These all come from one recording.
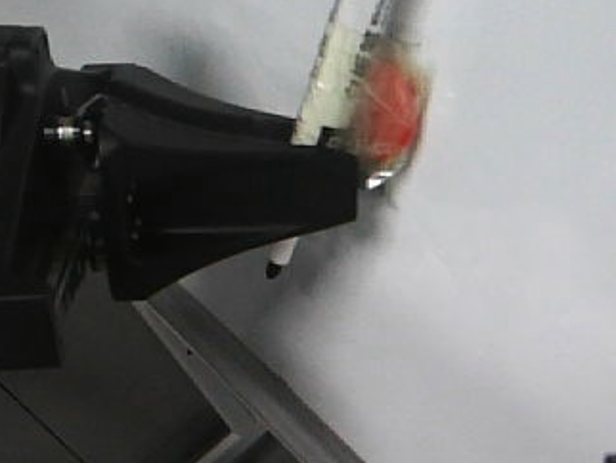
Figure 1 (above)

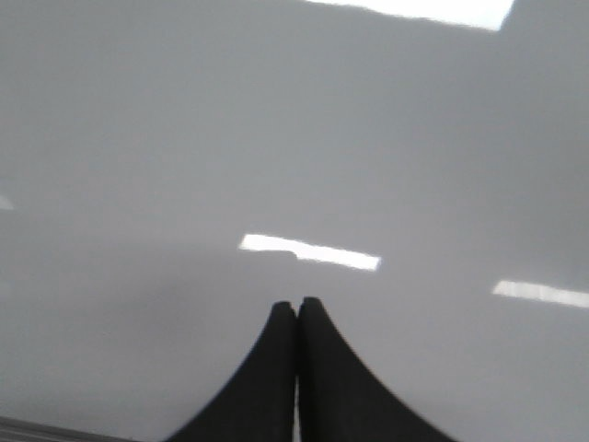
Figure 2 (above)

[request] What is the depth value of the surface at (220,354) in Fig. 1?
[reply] 39 cm
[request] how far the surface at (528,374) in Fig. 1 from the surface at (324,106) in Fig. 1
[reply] 10 cm
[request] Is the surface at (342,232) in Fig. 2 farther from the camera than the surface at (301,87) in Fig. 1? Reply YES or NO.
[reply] NO
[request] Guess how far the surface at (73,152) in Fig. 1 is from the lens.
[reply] 25 cm
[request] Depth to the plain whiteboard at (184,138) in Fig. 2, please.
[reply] 20 cm
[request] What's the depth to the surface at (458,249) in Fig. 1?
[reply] 27 cm
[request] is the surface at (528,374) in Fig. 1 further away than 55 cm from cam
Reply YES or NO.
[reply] NO
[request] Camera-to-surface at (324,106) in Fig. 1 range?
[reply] 27 cm
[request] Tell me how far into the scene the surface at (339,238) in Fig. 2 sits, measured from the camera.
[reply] 20 cm
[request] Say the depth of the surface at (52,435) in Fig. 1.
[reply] 136 cm
